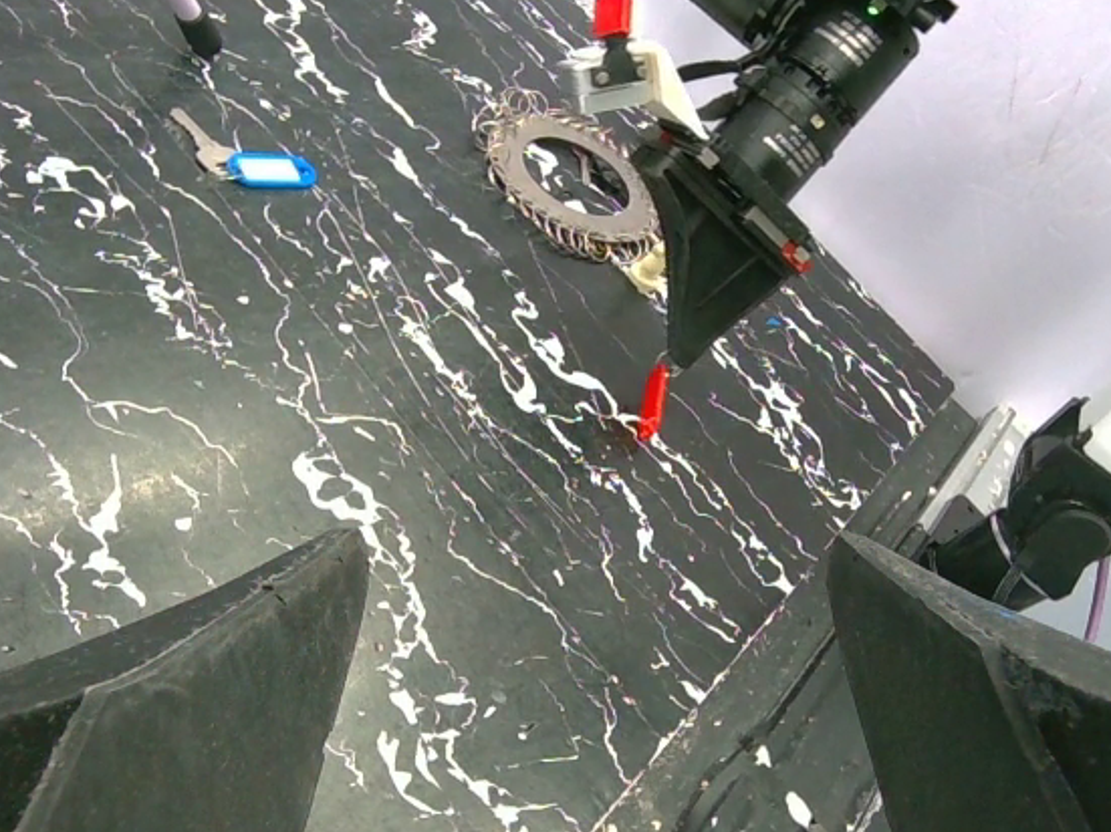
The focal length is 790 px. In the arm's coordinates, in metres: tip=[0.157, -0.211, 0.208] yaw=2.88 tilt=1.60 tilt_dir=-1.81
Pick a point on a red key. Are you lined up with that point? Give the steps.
Red key: pixel (654, 399)
Going straight down, the gripper lands at: (323, 824)
Gap right in the image ≈ 0.132 m
Gap up in the image ≈ 0.259 m
Image right, in the arm's axes = (cos(yaw), sin(yaw)) = (cos(2.88), sin(2.88)) = (-0.966, 0.259)
Image up, in the arm's axes = (-sin(yaw), cos(yaw)) = (-0.259, -0.966)
Move = gap right × image right + gap up × image up = 0.132 × (-0.966, 0.259) + 0.259 × (-0.259, -0.966) = (-0.195, -0.216) m
Goal = tip + move = (0.157, -0.211) + (-0.195, -0.216) = (-0.038, -0.427) m
Distance to move = √((-0.195)² + (-0.216)²) = 0.291 m
Lined up (within 0.02 m)? 0.291 ≥ 0.02, so no
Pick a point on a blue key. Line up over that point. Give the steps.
Blue key: pixel (269, 166)
Going straight down, the gripper lands at: (323, 824)
Gap right in the image ≈ -0.115 m
Gap up in the image ≈ 0.320 m
Image right, in the arm's axes = (cos(yaw), sin(yaw)) = (cos(2.88), sin(2.88)) = (-0.966, 0.259)
Image up, in the arm's axes = (-sin(yaw), cos(yaw)) = (-0.259, -0.966)
Move = gap right × image right + gap up × image up = -0.115 × (-0.966, 0.259) + 0.320 × (-0.259, -0.966) = (0.028, -0.339) m
Goal = tip + move = (0.157, -0.211) + (0.028, -0.339) = (0.185, -0.550) m
Distance to move = √(0.028² + (-0.339)²) = 0.340 m
Lined up before moving (within 0.02 m)? 0.340 ≥ 0.02, so no
